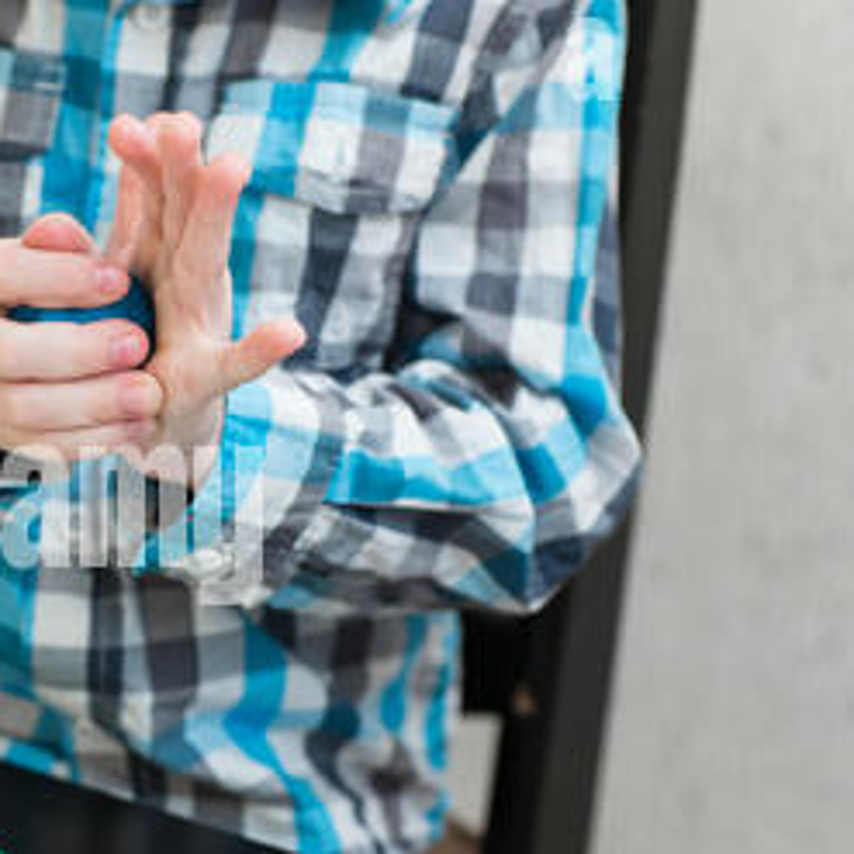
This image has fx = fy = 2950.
Question: From this vantage point, how far off is the shirt cuff @ (254, 496)?
Answer: 100.4 centimetres

